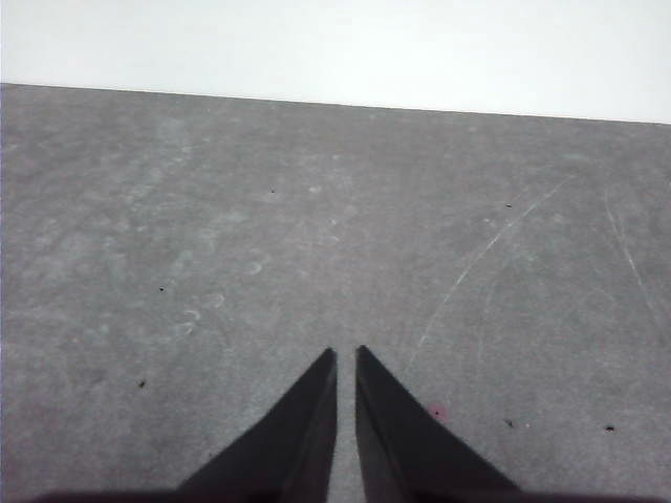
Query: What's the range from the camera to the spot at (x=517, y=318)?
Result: 320 mm
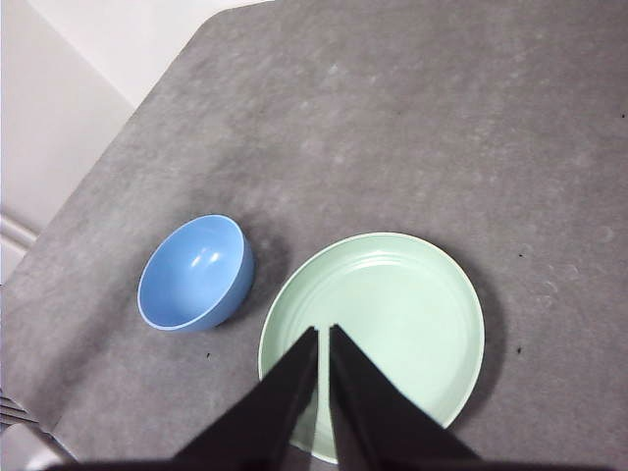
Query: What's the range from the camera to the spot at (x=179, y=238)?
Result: 521 mm
